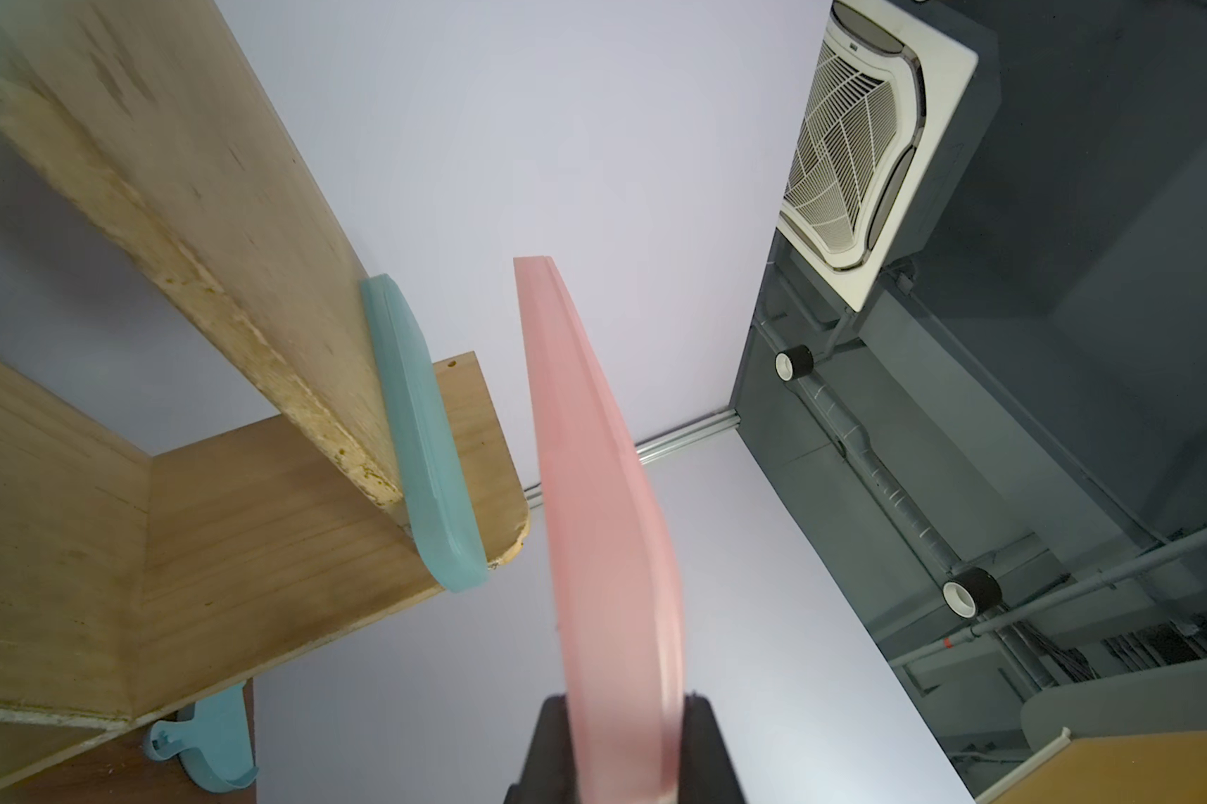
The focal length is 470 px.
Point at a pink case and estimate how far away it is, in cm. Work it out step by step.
Location: (613, 558)
Edges: (549, 541), (665, 527)
Apparent span = √((665 − 549)² + (541 − 527)²) = 117 px
Physical span ≈ 2.0 cm
Depth = focal length × physical span ÷ apparent span = 470 × 2.0 ÷ 117 = 8.0 cm
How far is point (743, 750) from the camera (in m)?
0.71
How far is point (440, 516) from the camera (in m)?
0.24
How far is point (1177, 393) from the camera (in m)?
1.53
